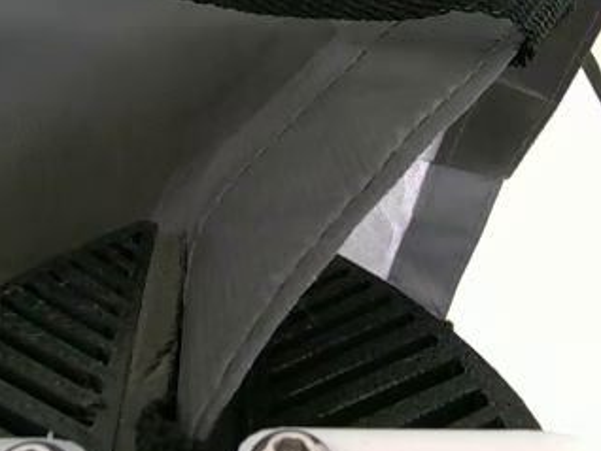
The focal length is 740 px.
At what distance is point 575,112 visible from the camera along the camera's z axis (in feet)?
1.80

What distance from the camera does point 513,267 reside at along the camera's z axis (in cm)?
47.6

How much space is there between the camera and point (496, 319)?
1.500 feet

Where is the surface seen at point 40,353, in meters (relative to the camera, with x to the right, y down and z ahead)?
(-0.034, 0.017, 0.095)

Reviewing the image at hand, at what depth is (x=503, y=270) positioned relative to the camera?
0.47 meters

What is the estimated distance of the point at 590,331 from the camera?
0.49 meters

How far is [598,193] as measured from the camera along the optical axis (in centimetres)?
53.2

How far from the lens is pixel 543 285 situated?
1.582ft

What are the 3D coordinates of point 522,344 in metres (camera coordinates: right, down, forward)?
(0.134, 0.071, 0.460)

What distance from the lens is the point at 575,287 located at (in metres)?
0.49

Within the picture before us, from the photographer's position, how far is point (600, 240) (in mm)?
518
